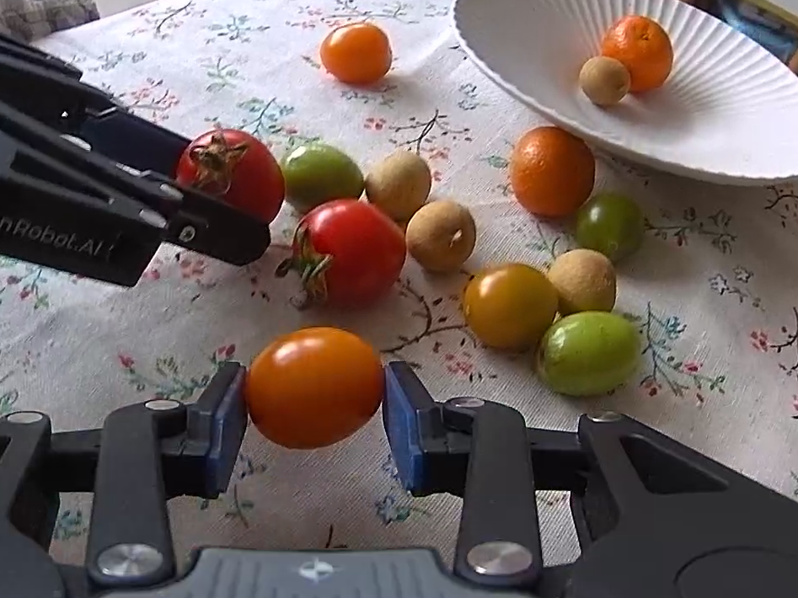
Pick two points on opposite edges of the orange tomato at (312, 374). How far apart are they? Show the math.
True span ≈ 2.7 cm
Edges: (303, 329), (327, 446)
Span in pixels = √((327 - 303)² + (446 - 329)²) = 119 px
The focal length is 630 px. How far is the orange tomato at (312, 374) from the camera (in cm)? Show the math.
Depth = focal length · true span / span in pixels = 630 · 2.7 / 119 = 14.3 cm
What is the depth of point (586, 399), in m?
0.185
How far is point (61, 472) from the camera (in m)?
0.088
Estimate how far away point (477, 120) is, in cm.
30.1
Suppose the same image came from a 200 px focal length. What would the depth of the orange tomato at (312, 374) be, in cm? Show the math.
Depth = focal length · true span / span in pixels = 200 · 2.7 / 119 = 4.5 cm
